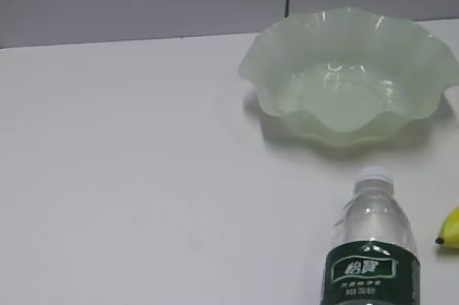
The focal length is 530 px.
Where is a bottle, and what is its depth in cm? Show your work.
Position in the image: (370, 304)
Endpoints: (325, 271), (419, 271)
Span in the image = 419 - 325 = 94 px
True span ≈ 6.3 cm
Depth = focal length · true span / span in the image = 530 · 6.3 / 94 = 35.5 cm
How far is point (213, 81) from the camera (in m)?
0.625
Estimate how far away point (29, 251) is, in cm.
46.5
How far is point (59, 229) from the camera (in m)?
0.480
